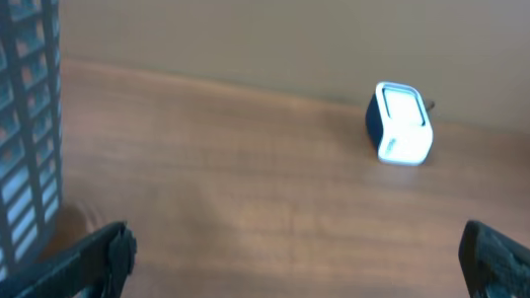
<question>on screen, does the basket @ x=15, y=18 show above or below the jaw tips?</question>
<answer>above</answer>
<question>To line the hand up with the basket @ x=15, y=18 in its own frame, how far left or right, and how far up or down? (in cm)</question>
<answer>left: 15.9 cm, up: 4.4 cm</answer>
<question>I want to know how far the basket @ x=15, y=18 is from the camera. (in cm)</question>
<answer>18.5 cm</answer>
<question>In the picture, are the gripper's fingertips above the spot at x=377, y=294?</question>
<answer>yes</answer>
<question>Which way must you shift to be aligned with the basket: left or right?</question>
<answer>left</answer>
